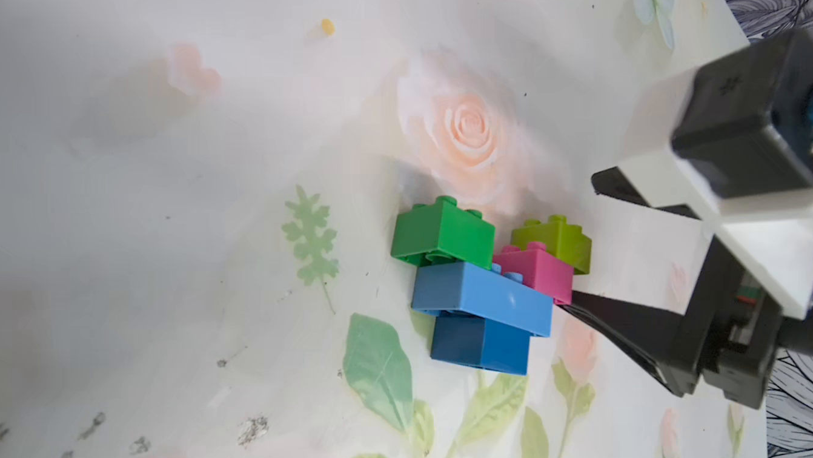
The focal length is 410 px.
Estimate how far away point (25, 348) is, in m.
0.111
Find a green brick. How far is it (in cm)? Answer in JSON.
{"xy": [441, 233], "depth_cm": 16.8}
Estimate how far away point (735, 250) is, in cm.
14.7
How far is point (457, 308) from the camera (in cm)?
16.9
